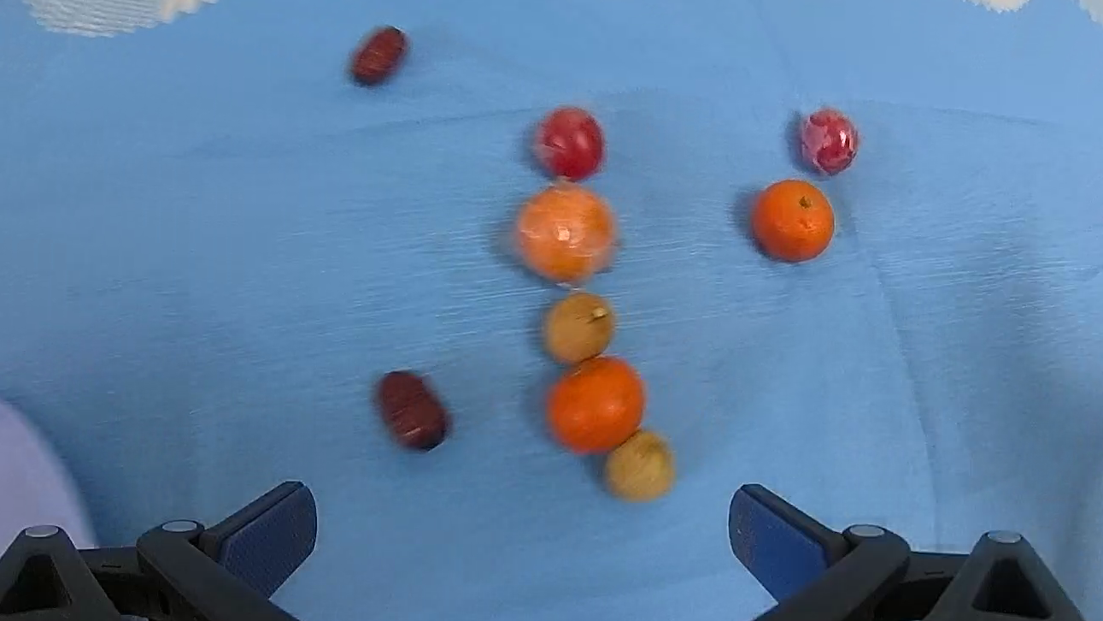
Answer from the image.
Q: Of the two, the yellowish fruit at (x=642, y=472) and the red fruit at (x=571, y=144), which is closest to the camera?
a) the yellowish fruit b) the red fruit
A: a
